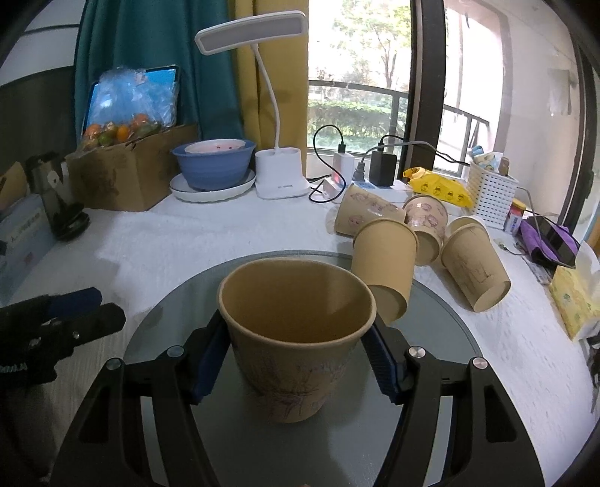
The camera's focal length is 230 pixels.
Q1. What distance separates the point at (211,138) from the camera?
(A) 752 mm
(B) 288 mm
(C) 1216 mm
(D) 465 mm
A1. (D) 465 mm

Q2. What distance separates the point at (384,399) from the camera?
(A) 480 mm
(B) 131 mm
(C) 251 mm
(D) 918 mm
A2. (B) 131 mm

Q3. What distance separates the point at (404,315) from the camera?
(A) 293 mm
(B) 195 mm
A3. (B) 195 mm

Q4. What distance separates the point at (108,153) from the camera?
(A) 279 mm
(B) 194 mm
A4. (A) 279 mm

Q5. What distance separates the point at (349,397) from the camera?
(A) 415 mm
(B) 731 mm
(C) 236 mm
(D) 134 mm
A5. (D) 134 mm

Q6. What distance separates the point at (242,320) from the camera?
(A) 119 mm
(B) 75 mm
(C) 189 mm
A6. (A) 119 mm

